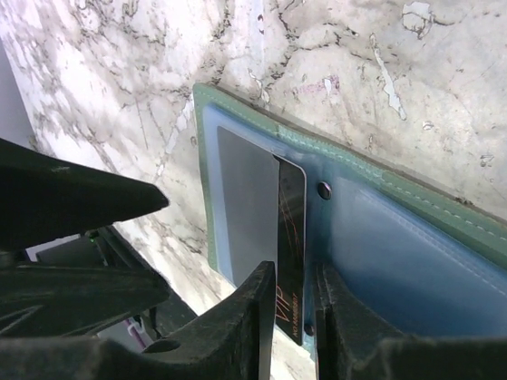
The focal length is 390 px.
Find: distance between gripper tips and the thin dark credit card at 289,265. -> Approximately 0.005 metres.
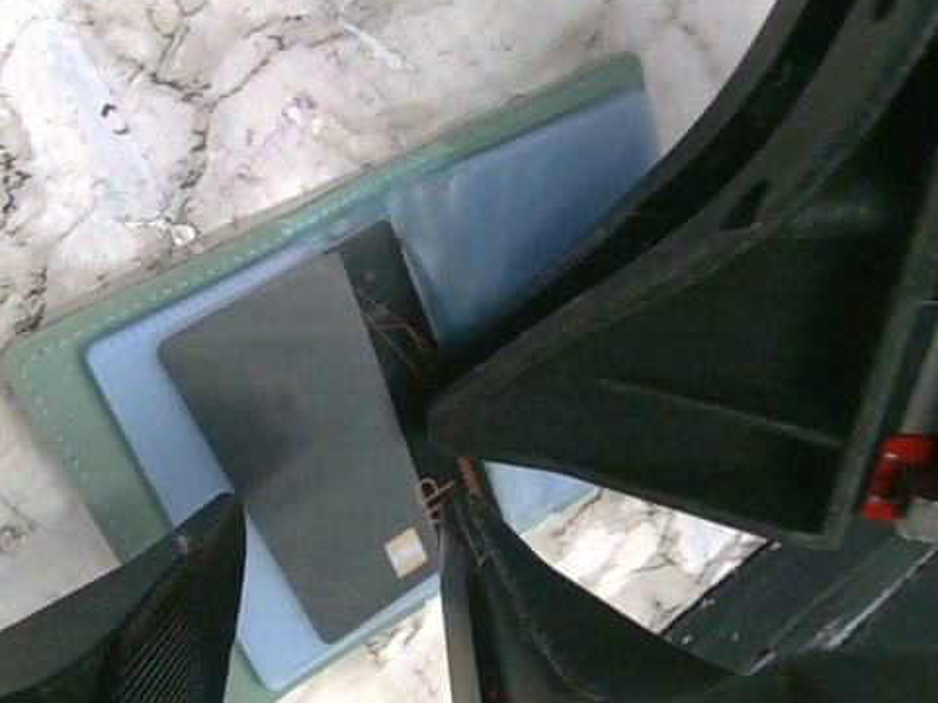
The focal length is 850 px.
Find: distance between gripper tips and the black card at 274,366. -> Approximately 0.039 metres.
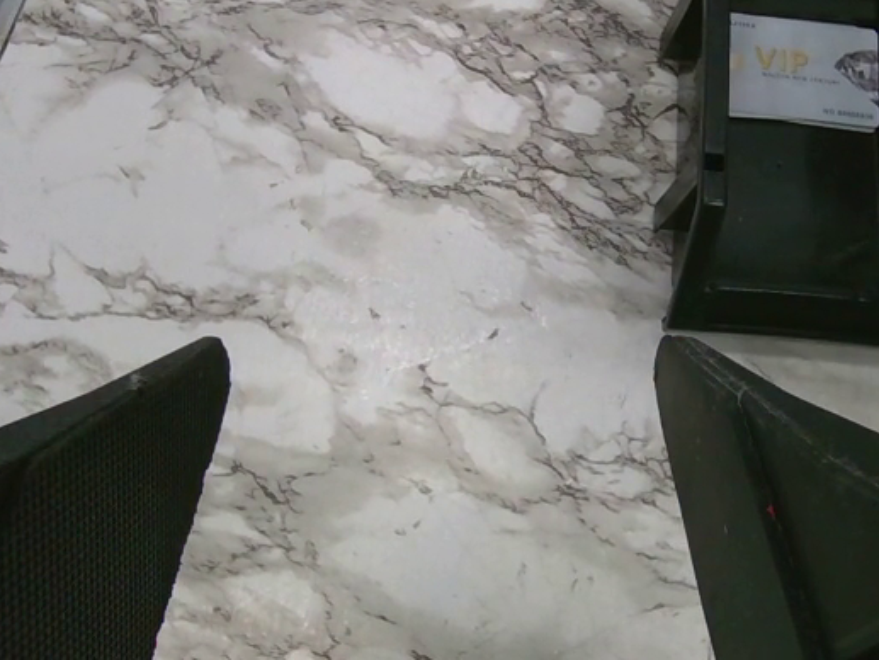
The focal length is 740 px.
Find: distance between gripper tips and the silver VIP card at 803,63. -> Approximately 0.298 metres.
